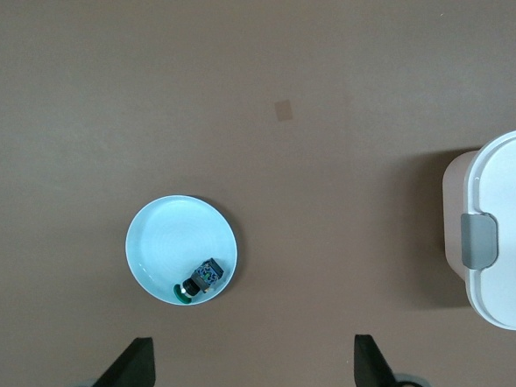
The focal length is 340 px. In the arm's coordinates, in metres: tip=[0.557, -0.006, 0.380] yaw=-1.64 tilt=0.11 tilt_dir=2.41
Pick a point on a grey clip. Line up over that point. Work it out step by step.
Grey clip: at (479, 239)
Spot straight below the gripper: (288, 209)
Error right in the image ≈ 0.220 m
Error up in the image ≈ -0.008 m
Image right, in the arm's axes = (cos(yaw), sin(yaw)) = (cos(-1.64), sin(-1.64)) = (-0.069, -0.998)
Image up, in the arm's axes = (-sin(yaw), cos(yaw)) = (0.998, -0.069)
Move = error right × image right + error up × image up = 0.220 × (-0.069, -0.998) + (-0.008) × (0.998, -0.069) = (-0.023, -0.219) m
Target = tip + move = (0.557, -0.006) + (-0.023, -0.219) = (0.534, -0.225) m
Length of the move = √((-0.023)² + (-0.219)²) = 0.220 m
Lined up to begin with (within 0.02 m)? 0.220 ≥ 0.02, so no
